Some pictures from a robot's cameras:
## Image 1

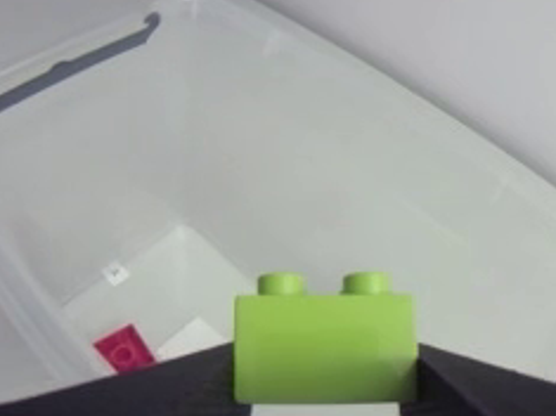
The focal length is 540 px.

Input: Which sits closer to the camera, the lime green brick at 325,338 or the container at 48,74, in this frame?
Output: the lime green brick
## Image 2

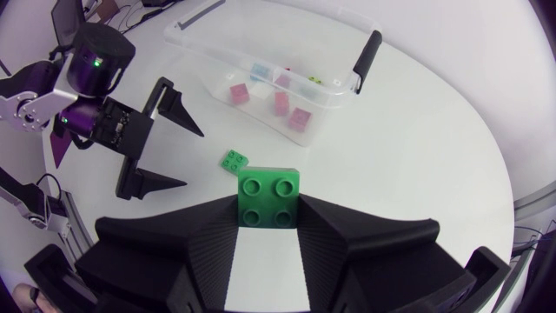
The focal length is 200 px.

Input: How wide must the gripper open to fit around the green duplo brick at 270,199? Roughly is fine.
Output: 3 cm
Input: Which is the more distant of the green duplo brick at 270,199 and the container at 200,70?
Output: the container
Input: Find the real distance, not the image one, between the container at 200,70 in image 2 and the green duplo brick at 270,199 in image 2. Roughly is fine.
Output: 29 cm
